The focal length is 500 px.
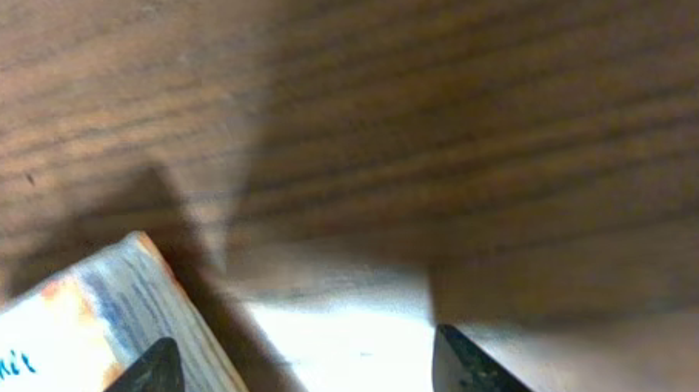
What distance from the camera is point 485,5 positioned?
0.093 m

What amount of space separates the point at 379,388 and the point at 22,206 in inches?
3.77

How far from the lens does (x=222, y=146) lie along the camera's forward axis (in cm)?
10.5

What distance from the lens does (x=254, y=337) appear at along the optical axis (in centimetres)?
11.4

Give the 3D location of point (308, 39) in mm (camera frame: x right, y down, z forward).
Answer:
(-8, -31, 98)

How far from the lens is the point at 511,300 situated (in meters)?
0.104

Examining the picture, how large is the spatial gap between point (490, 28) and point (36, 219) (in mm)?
111

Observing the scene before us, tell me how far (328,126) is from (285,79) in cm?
1.3

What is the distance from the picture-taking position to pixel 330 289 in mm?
109

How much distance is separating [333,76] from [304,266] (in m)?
0.041

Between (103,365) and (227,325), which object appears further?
(227,325)

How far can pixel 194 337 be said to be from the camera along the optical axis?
10.6 centimetres

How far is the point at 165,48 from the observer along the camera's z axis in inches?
4.01

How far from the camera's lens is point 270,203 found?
4.19 inches

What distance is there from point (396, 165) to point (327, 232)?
0.020m

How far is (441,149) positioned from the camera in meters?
0.099

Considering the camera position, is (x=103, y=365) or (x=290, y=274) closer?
(x=103, y=365)

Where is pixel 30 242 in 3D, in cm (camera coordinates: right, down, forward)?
(-8.0, 1.2, 11.7)

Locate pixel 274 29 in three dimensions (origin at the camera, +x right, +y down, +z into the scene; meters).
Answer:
(-0.015, -0.033, 0.098)
